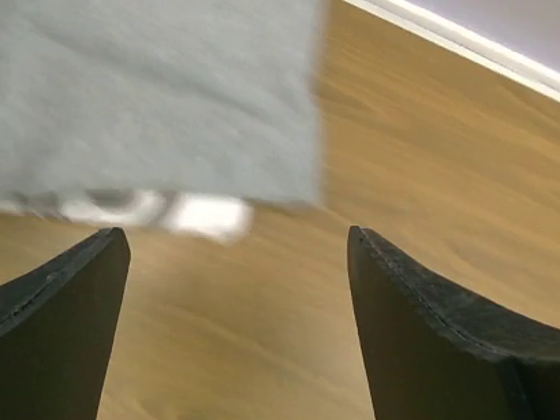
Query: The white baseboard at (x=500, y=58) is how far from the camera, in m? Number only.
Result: 0.418
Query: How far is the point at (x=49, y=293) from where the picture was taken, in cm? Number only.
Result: 9.5
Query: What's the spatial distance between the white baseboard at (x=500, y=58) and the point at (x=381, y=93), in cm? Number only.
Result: 10.3
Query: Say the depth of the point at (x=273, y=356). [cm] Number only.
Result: 36.1
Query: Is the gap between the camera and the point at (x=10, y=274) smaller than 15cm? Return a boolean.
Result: False
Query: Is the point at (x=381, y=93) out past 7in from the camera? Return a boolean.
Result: True
